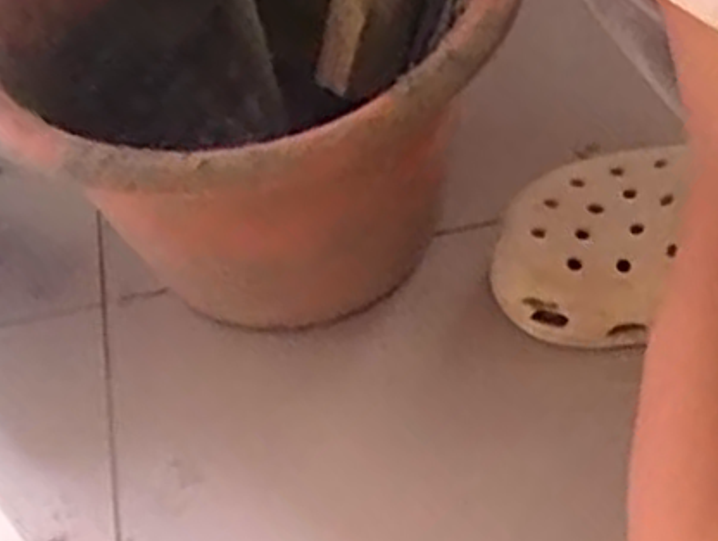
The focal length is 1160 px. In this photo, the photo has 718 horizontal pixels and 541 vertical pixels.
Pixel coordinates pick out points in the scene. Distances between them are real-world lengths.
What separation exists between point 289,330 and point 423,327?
68mm

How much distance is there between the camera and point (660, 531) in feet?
1.083

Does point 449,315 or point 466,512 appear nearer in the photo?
point 466,512

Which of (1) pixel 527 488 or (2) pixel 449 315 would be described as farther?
(2) pixel 449 315

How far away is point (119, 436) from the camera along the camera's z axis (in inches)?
21.87

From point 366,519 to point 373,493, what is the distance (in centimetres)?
1.3

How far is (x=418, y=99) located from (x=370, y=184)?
0.048 m

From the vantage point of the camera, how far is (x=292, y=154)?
44.9 cm

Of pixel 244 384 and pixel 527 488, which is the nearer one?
pixel 527 488

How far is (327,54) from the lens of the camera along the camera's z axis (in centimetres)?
54.7

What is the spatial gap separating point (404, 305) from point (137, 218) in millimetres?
158

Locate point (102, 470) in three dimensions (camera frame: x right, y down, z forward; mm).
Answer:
(-117, 92, 547)

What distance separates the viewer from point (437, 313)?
578 mm

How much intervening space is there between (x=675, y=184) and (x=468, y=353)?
13.1 cm

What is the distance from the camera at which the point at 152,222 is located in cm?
47.9

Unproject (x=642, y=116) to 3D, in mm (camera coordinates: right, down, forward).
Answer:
(162, -88, 655)

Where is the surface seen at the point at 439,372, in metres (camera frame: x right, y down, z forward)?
(0.039, 0.050, 0.564)

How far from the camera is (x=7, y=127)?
44.7 cm

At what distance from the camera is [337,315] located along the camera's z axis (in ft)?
1.913

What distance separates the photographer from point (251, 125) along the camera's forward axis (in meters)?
0.638

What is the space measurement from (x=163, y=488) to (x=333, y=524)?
0.080 metres
